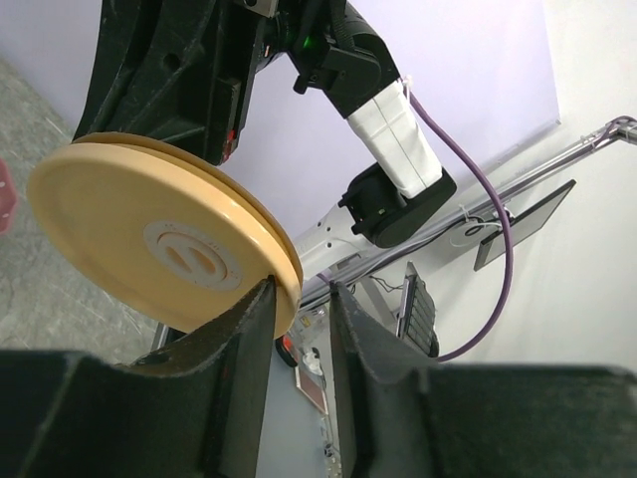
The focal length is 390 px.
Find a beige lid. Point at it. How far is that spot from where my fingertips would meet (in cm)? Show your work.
Where the fingertips would meet: pixel (301, 287), depth ≈ 14.9 cm
Beige lid: pixel (144, 218), depth ≈ 13.6 cm
Ahead = object depth − fingertip depth = 13.6 − 14.9 = -1.3 cm
Right of the fingertips ≈ -5.4 cm
Down from the fingertips ≈ -2.6 cm
Total distance = √(ahead² + right² + down²) = √((-1.3)² + (-5.4)² + (-2.6)²) = 6.1 cm
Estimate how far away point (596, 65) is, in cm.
83.5
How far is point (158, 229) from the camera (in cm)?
13.9
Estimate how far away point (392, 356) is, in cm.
7.8
